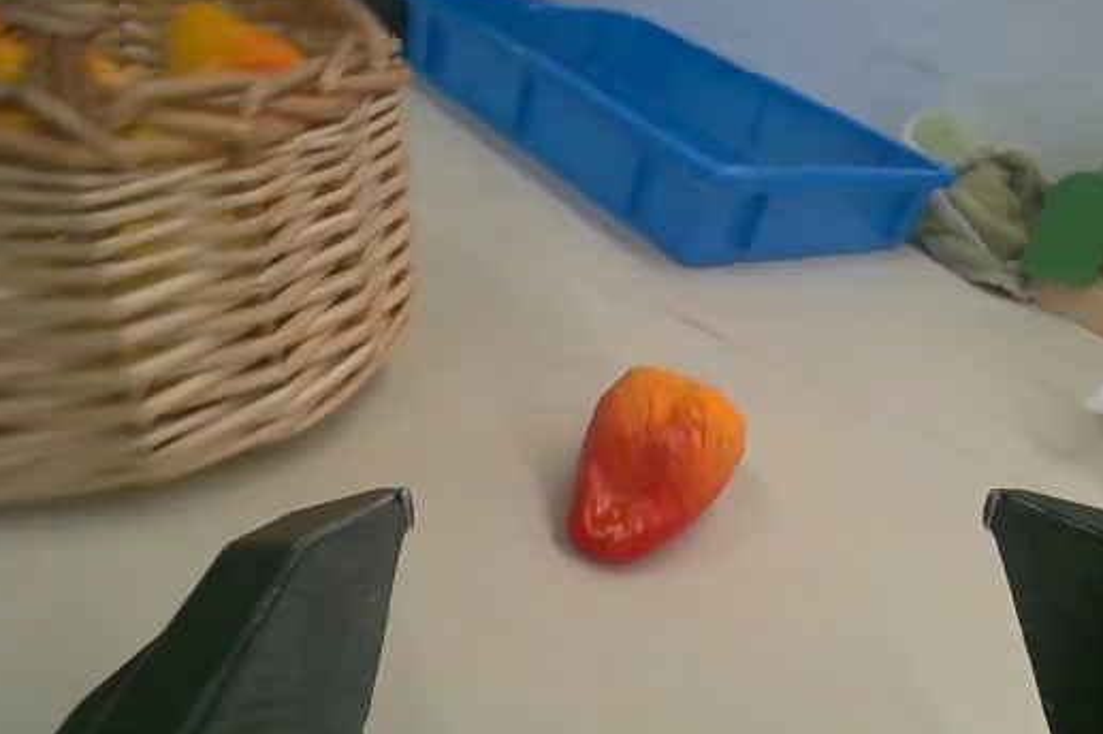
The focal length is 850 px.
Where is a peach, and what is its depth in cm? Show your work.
Pixel: (656, 461)
Endpoints: (616, 562), (690, 378)
Span in the image = √((690 - 616)² + (562 - 378)²) = 198 px
True span ≈ 6.2 cm
Depth = focal length × true span / span in the image = 850 × 6.2 / 198 = 26.6 cm
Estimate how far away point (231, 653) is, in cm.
6.3
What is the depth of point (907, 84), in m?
0.708
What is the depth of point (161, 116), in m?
0.171
